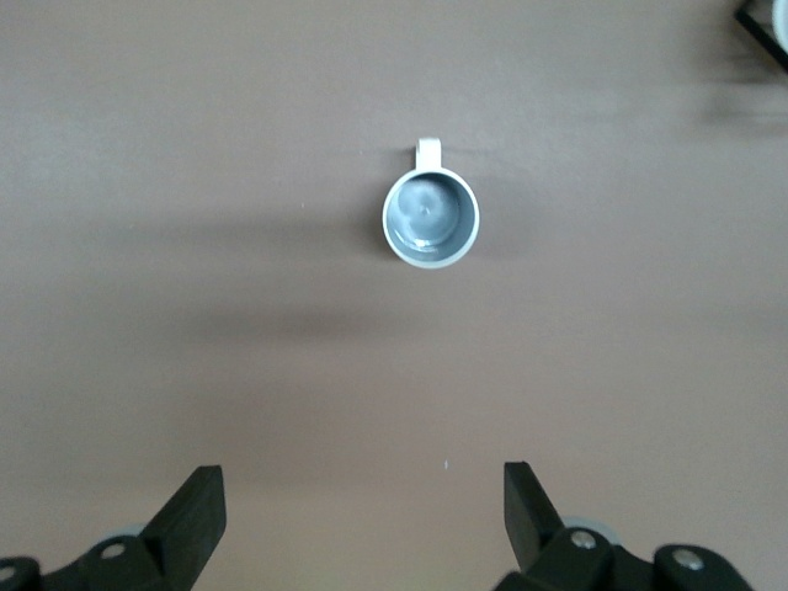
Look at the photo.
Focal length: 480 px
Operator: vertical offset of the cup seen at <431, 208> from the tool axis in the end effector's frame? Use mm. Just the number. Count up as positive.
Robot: 112
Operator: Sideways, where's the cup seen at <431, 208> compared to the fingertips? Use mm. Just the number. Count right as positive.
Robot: 49
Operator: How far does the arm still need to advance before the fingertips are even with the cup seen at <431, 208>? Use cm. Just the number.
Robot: 34.0
